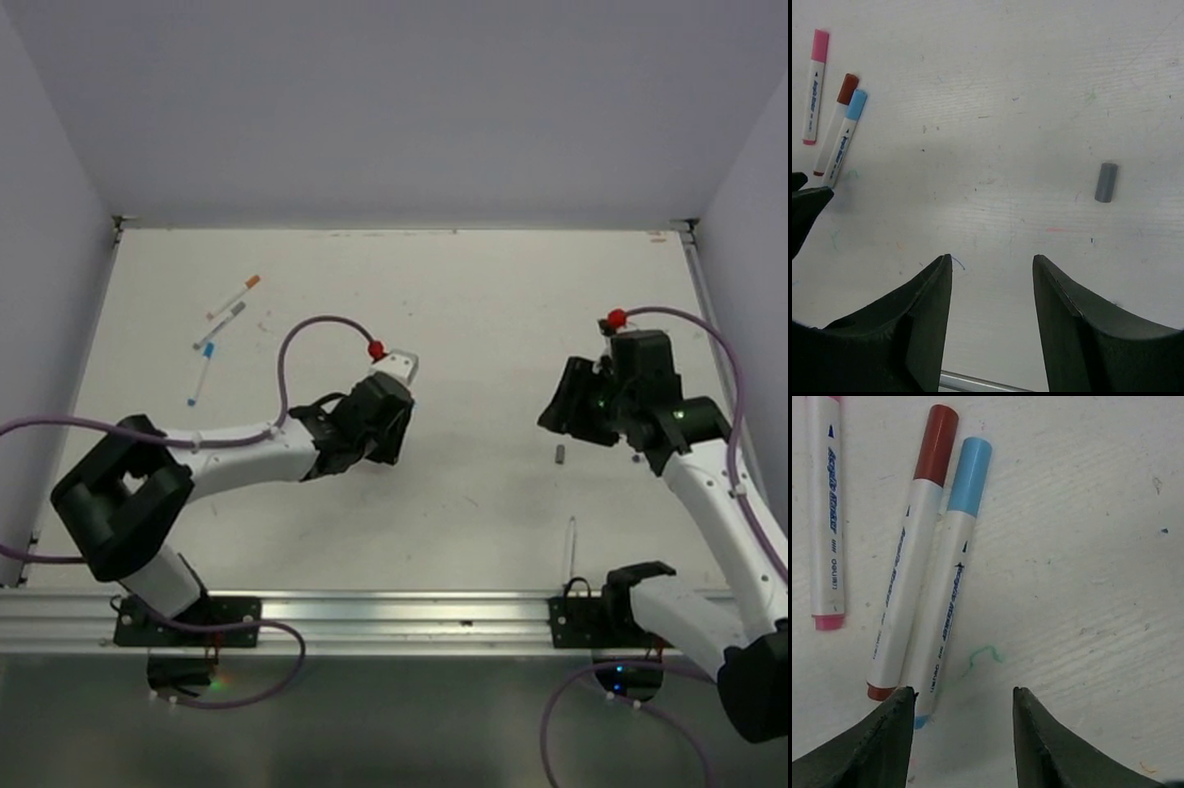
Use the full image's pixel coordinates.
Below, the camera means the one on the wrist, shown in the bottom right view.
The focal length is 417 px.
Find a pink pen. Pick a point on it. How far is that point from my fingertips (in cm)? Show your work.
Where the fingertips would meet: pixel (969, 693), depth ≈ 14.8 cm
Pink pen: pixel (824, 505), depth ≈ 16.3 cm
Ahead = object depth - fingertip depth = 16.3 - 14.8 = 1.5 cm
Right of the fingertips ≈ -5.8 cm
Down from the fingertips ≈ -7.2 cm
Straight-line distance = sqrt(ahead^2 + right^2 + down^2) = sqrt(1.5^2 + (-5.8)^2 + (-7.2)^2) = 9.4 cm
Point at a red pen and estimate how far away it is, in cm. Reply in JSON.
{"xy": [906, 574], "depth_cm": 16.9}
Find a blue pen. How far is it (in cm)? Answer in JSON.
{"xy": [952, 574], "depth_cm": 17.3}
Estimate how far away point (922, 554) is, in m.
0.17
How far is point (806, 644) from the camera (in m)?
0.18
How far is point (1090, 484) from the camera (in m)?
0.18
